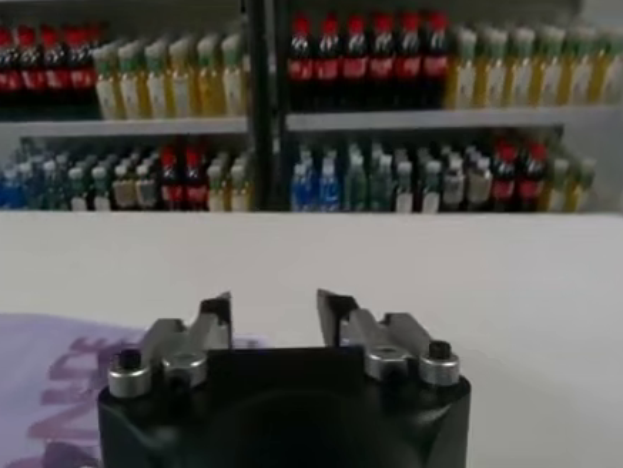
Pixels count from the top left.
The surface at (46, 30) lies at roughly 1.31 m from the camera.
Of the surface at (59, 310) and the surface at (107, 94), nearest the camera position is the surface at (59, 310).
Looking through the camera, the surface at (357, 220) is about 0.54 m away.
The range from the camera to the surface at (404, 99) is 1.32 m.
